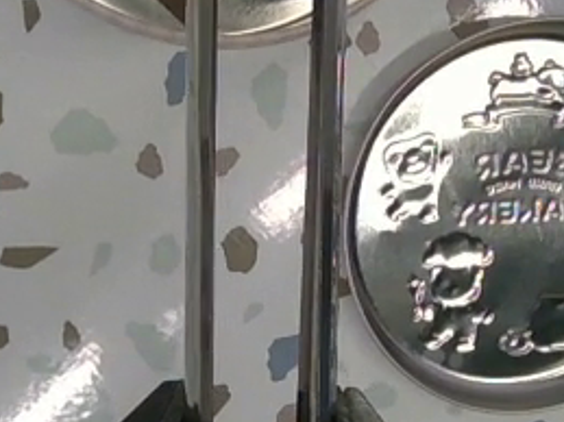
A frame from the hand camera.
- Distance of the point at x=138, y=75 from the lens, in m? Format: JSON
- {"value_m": 0.270}
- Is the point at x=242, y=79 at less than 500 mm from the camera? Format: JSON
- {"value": true}
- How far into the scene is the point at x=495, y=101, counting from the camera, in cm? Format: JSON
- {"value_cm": 28.7}
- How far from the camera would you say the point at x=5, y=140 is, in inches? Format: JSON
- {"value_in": 10.6}
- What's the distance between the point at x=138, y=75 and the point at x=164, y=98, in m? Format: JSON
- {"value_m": 0.011}
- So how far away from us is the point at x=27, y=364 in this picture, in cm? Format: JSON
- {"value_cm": 28.5}
